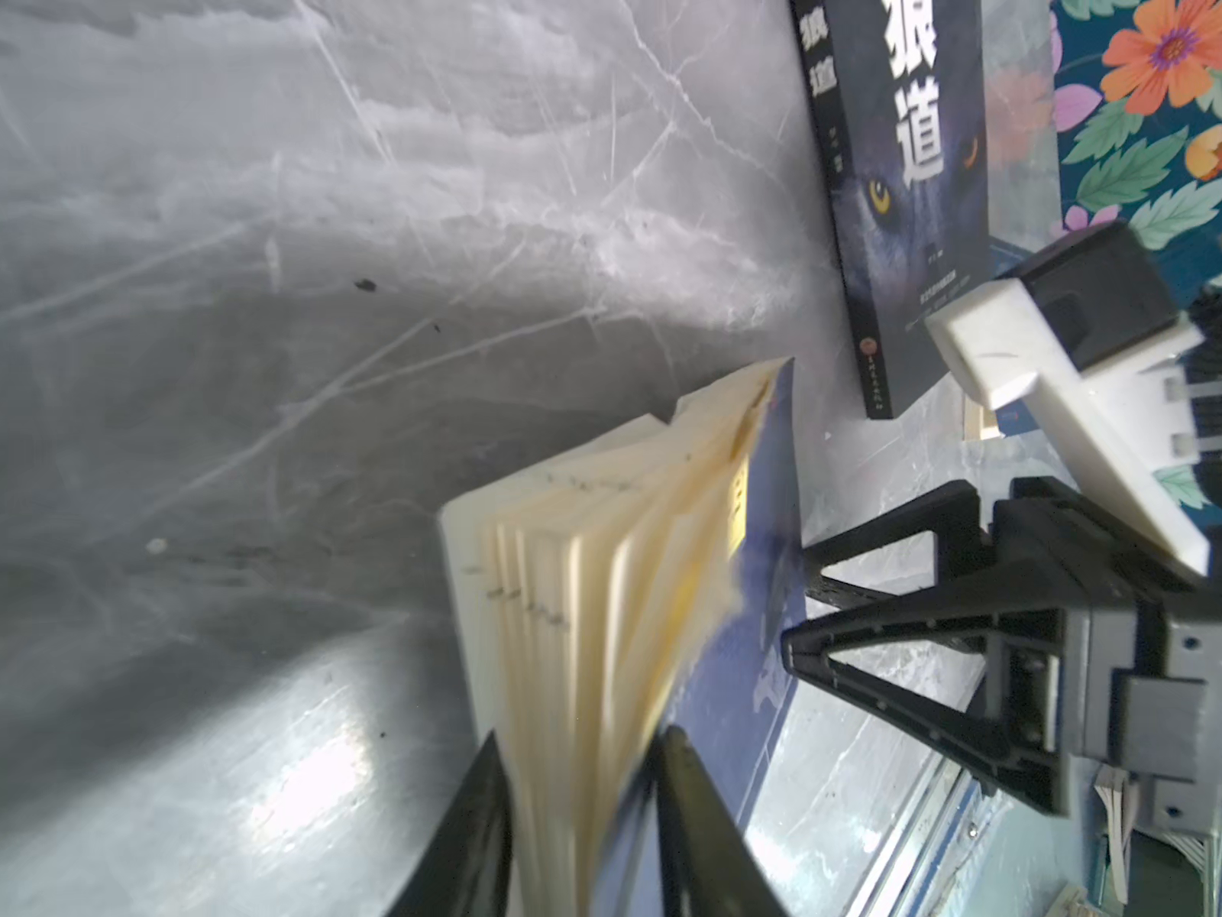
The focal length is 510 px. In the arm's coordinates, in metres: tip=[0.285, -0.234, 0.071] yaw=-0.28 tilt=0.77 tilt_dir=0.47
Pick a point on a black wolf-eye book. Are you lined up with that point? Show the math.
Black wolf-eye book: at (890, 55)
Going straight down, the gripper lands at: (584, 761)
Gap right in the picture ≈ 0.203 m
Gap up in the picture ≈ 0.236 m
Picture right, in the arm's axes = (cos(yaw), sin(yaw)) = (cos(-0.28), sin(-0.28)) = (0.961, -0.276)
Picture up, in the arm's axes = (-sin(yaw), cos(yaw)) = (0.276, 0.961)
Move = gap right * picture right + gap up * picture up = 0.203 * (0.961, -0.276) + 0.236 * (0.276, 0.961) = (0.260, 0.171) m
Target = tip + move = (0.285, -0.234) + (0.260, 0.171) = (0.545, -0.063) m
Length of the move = sqrt(0.260^2 + 0.171^2) = 0.311 m
Lined up (within 0.02 m)? 0.311 >= 0.02, so no
